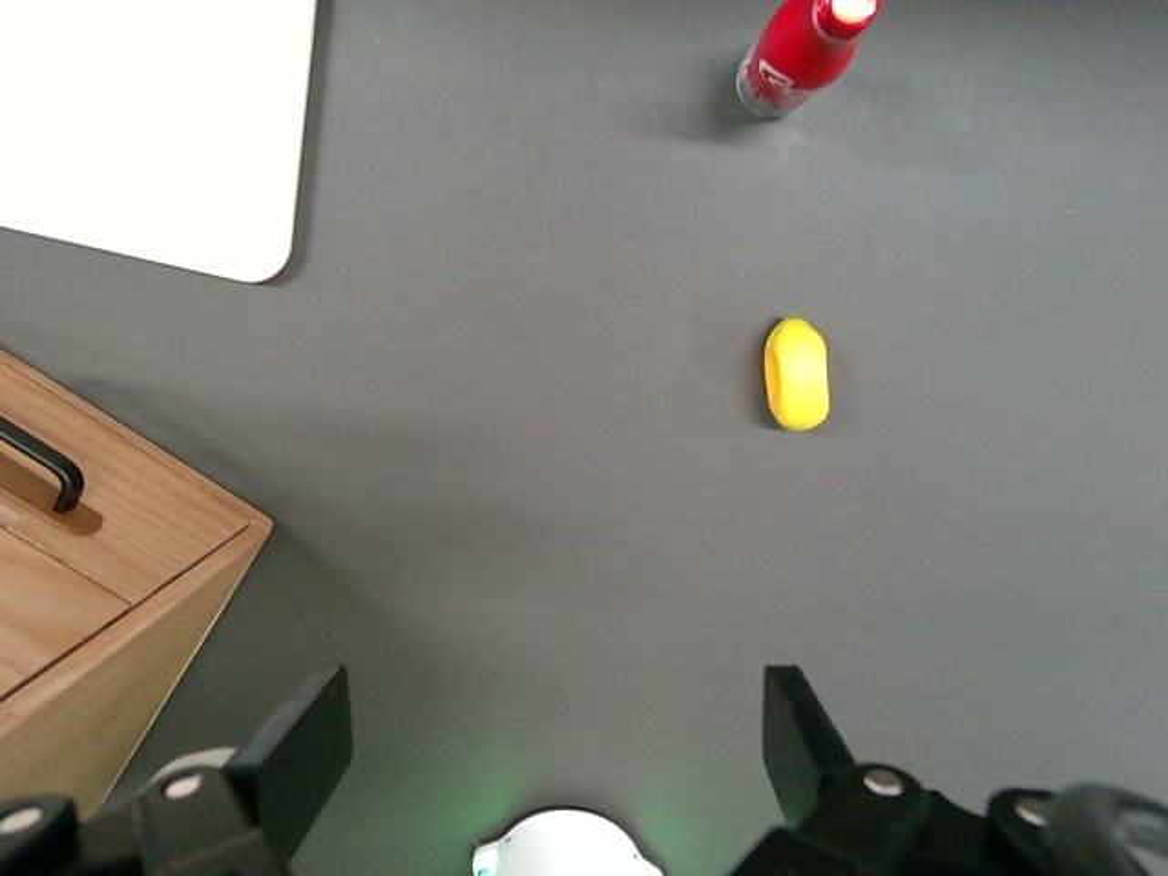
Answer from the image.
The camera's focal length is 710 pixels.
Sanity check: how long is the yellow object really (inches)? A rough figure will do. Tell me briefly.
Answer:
Around 3 inches, longest side.
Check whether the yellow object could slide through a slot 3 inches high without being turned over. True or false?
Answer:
true
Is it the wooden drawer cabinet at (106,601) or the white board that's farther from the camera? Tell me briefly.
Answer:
The white board, by depth.
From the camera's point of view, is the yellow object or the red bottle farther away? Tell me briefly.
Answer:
The yellow object is deeper.
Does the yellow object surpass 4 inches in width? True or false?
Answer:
false
